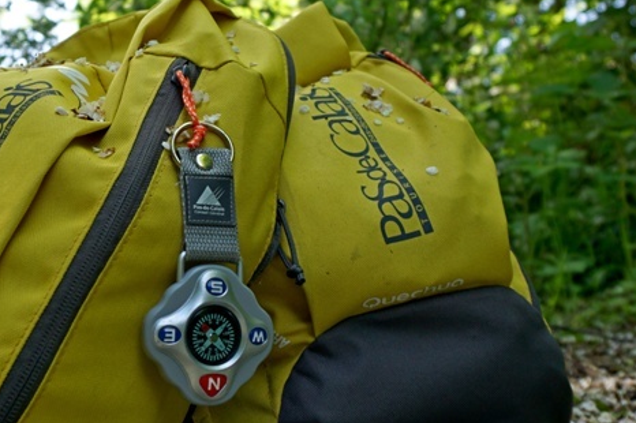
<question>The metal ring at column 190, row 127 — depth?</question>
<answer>About 62.2cm</answer>
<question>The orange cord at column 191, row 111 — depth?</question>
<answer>About 62.5cm</answer>
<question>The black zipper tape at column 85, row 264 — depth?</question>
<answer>About 59.1cm</answer>
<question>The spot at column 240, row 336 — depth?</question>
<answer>About 60.8cm</answer>
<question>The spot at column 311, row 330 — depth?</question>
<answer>About 66.5cm</answer>
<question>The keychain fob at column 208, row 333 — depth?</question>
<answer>About 59.8cm</answer>
